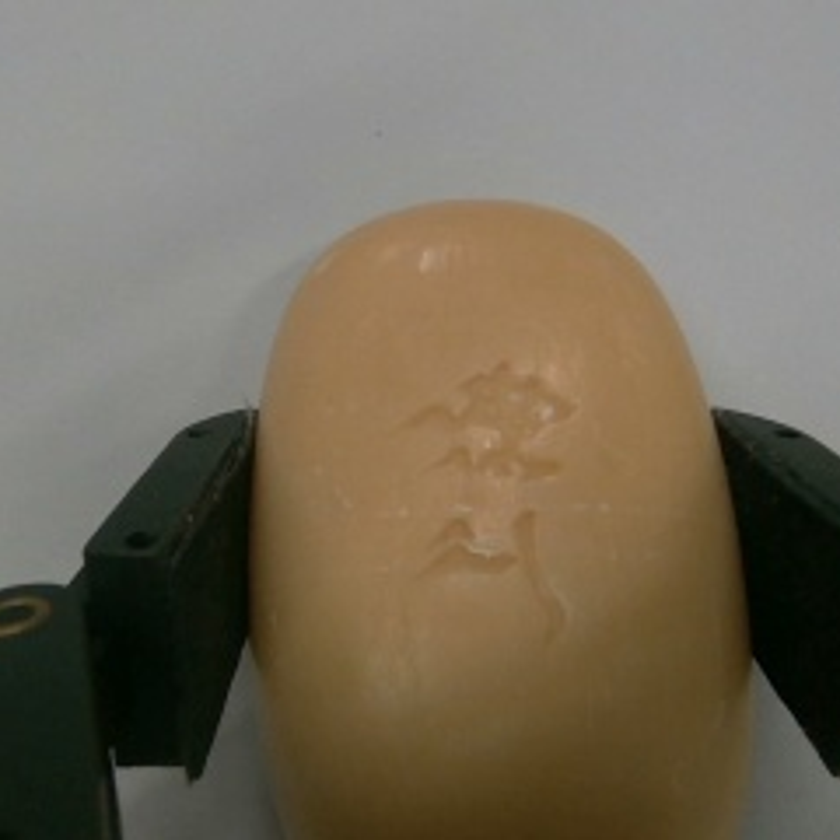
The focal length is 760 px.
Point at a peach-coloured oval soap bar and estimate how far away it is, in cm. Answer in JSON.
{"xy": [502, 621], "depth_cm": 7.0}
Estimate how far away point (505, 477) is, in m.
0.076
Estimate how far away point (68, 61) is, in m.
0.143
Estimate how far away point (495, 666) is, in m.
0.069
